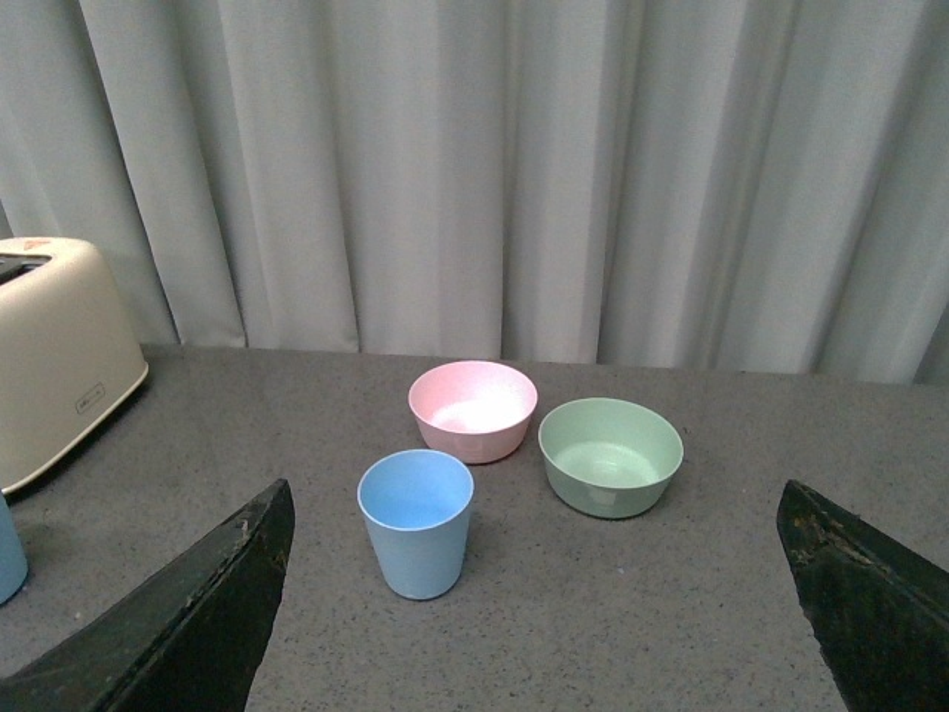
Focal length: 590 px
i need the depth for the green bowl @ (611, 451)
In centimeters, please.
~54 cm

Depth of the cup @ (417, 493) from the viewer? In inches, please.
~17 in

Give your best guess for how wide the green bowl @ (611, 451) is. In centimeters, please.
~11 cm

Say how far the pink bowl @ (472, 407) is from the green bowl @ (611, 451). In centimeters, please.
~15 cm

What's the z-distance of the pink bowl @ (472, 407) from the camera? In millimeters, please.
~603 mm

